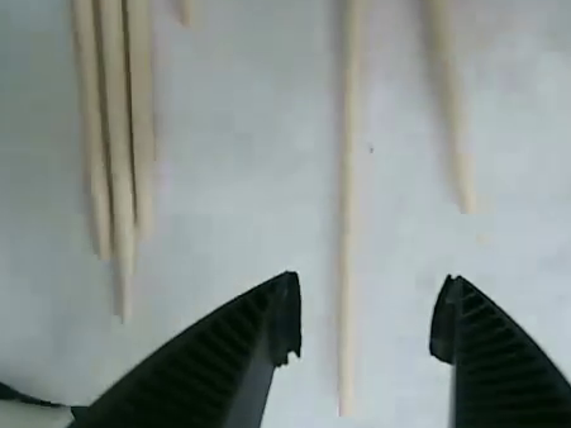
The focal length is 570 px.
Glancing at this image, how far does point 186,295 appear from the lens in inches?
7.23

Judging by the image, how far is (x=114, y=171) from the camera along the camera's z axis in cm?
16.7

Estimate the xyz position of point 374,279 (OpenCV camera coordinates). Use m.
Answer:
(0.028, 0.021, 0.181)

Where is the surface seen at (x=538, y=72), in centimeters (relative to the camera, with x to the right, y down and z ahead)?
(7.2, -4.0, 15.7)

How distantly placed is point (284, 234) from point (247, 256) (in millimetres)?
13

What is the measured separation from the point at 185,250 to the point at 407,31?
92mm

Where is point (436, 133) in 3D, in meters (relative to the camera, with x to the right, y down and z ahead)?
(0.044, -0.024, 0.164)

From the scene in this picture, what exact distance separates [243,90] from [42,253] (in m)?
0.08

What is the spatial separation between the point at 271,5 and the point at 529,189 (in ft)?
0.31

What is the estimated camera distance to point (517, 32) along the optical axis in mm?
153

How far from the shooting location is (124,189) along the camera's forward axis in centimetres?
16.9

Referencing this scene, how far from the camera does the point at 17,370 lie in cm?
19.5

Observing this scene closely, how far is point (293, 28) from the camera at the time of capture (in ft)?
0.50

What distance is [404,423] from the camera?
204 mm

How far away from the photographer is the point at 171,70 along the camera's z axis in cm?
15.7

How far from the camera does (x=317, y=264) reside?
0.587 feet

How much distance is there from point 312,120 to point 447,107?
39 mm

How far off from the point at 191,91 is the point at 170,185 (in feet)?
0.09
